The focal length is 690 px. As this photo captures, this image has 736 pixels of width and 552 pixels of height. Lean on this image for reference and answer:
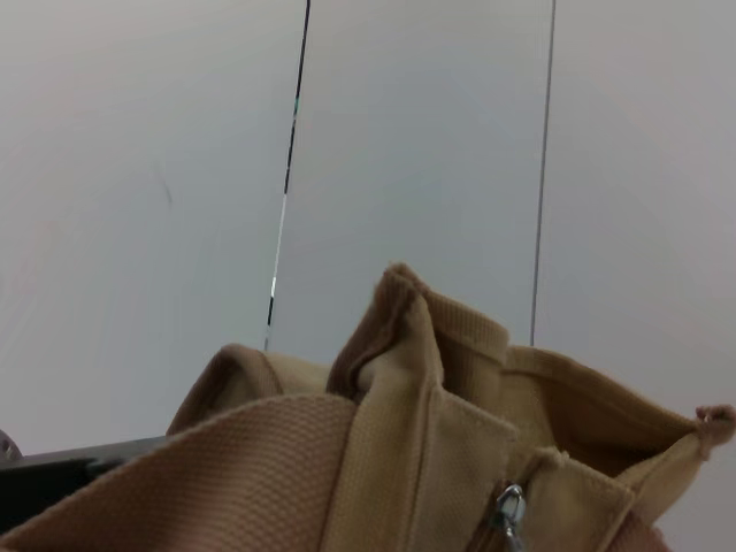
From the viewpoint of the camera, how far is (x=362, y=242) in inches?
31.78

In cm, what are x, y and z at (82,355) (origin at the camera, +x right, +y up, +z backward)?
(-31.4, -8.4, -75.1)

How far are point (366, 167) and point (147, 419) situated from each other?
38.6cm

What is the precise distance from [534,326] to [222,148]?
1.503 ft

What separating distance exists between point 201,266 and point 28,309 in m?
0.199

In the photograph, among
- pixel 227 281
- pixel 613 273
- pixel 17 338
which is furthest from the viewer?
pixel 227 281

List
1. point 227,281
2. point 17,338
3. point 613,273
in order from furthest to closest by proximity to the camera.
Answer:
point 227,281 → point 17,338 → point 613,273

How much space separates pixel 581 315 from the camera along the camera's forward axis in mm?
609

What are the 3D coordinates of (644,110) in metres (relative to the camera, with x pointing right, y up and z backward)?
(0.233, 0.145, -0.610)

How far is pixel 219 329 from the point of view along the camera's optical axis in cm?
85.9

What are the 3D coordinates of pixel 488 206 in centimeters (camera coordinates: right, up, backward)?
(11.3, 7.2, -70.0)

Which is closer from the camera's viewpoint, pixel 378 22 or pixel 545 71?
pixel 545 71

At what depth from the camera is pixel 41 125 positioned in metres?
0.732

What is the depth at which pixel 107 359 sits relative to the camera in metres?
0.769

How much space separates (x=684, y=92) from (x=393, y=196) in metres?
0.318

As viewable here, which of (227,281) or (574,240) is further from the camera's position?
(227,281)

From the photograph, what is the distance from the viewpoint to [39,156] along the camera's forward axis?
0.730m

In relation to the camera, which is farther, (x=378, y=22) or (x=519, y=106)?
(x=378, y=22)

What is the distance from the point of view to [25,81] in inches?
28.45

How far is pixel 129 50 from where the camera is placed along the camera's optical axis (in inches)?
31.43

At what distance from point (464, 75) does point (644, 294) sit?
32.3cm

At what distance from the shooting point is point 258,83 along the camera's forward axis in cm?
91.1

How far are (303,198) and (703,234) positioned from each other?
1.629ft
